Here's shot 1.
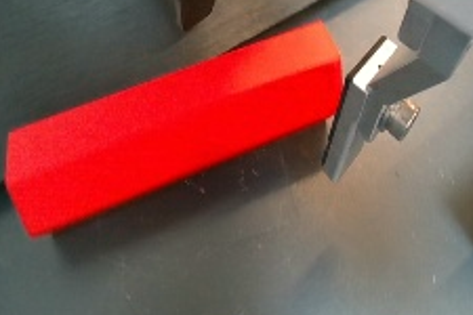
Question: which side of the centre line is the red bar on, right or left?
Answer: left

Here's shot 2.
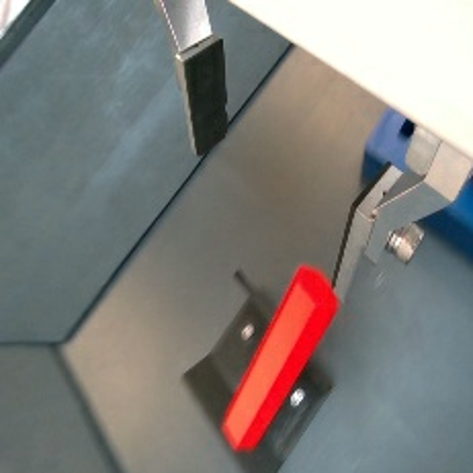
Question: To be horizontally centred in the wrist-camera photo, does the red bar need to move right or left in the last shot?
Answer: left

